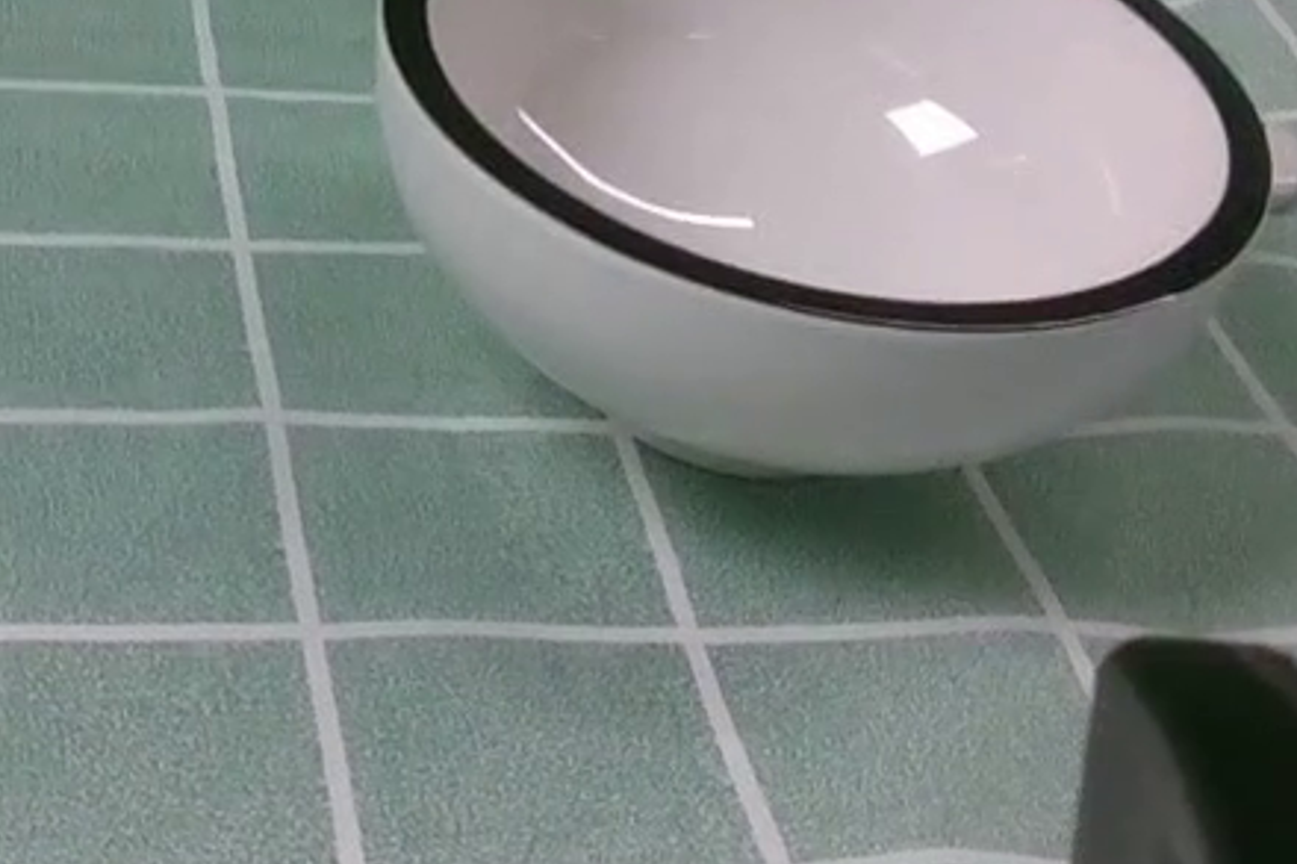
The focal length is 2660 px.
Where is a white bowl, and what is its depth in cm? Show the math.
Location: (829, 160)
Opposite edges: (390, 162), (1266, 162)
Size in the image = 1266 - 390 = 876 px
Real size ≈ 11.0 cm
Distance = focal length × real size / size in the image = 2660 × 11.0 / 876 = 33.4 cm
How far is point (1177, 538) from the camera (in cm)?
35.4
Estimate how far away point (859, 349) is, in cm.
29.8
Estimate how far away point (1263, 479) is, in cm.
36.4
